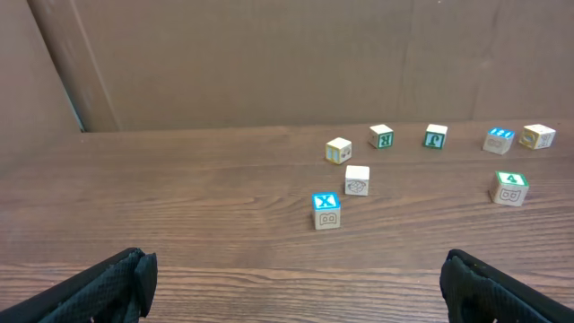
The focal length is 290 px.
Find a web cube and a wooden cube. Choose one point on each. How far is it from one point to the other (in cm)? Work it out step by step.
Web cube: pixel (326, 200), depth: about 34.7 cm
Wooden cube: pixel (508, 187), depth: about 35.2 cm
Difference across the image: about 22.5 cm
Depth difference = 35.2 - 34.7 = 0.5 cm
Distance = sqrt(difference across the image^2 + depth difference^2) = sqrt(22.5^2 + 0.5^2) = 22.5 cm
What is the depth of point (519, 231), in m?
0.323
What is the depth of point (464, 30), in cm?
51.6
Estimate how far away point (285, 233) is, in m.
0.346
